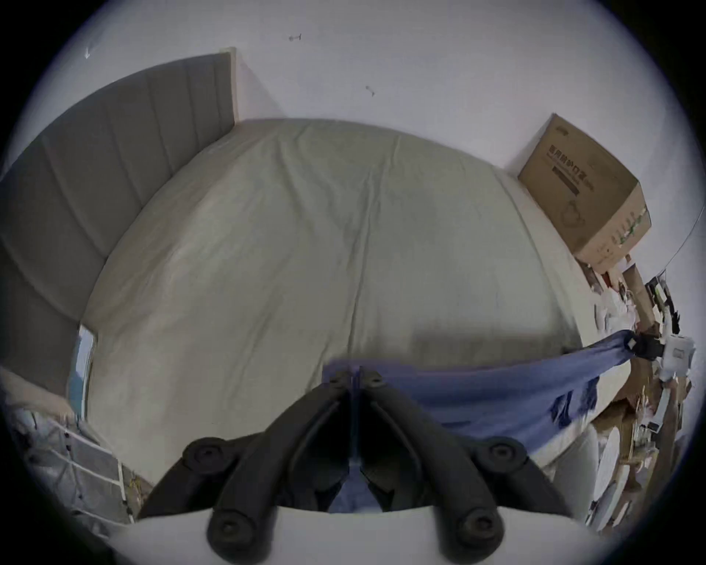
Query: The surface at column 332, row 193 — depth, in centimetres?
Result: Estimated at 39.9 cm.
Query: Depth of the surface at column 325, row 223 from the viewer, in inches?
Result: I'd say 13.7 in.
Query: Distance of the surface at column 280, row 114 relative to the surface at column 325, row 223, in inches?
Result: Best guess: 30.9 in.
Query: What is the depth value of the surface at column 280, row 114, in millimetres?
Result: Somewhere near 695 mm.
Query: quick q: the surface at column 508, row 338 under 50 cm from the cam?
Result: yes
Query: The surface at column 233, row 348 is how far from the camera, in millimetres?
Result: It's roughly 219 mm from the lens.
